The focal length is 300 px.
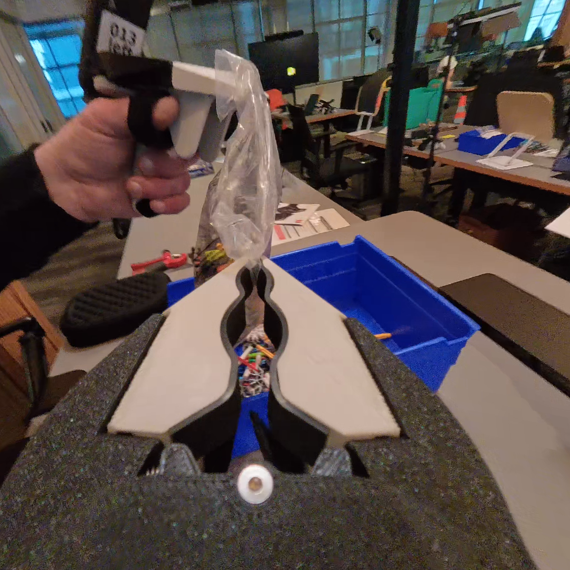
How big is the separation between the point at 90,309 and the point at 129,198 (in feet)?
0.960

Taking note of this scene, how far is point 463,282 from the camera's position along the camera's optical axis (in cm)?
50.2

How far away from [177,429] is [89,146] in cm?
25.5

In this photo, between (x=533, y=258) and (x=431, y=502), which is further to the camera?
(x=533, y=258)

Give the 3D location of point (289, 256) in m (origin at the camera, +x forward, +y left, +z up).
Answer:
(0.427, -0.005, 0.040)

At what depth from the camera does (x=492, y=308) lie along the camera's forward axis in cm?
44.7

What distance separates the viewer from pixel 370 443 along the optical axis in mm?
63

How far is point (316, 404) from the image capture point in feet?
0.228

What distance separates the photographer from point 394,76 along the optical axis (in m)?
0.859

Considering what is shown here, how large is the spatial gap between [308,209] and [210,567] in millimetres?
1091

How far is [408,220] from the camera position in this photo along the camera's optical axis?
27.62 inches

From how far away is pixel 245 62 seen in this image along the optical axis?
0.494ft

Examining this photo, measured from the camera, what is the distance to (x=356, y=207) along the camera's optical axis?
3272mm

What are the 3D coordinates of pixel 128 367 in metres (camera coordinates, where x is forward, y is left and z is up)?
(0.074, 0.040, -0.021)

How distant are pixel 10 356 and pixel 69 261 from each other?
3041 millimetres

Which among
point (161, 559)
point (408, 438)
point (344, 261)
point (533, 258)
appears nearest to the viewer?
point (161, 559)

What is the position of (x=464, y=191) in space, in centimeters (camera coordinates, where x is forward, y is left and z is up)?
(239.0, -131.4, 69.4)

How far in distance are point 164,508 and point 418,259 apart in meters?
0.585

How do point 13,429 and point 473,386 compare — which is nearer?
point 473,386

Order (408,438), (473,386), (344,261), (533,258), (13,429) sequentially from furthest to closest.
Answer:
(533,258) → (13,429) → (344,261) → (473,386) → (408,438)

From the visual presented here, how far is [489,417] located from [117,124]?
1.400 ft

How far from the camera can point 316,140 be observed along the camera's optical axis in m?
2.920
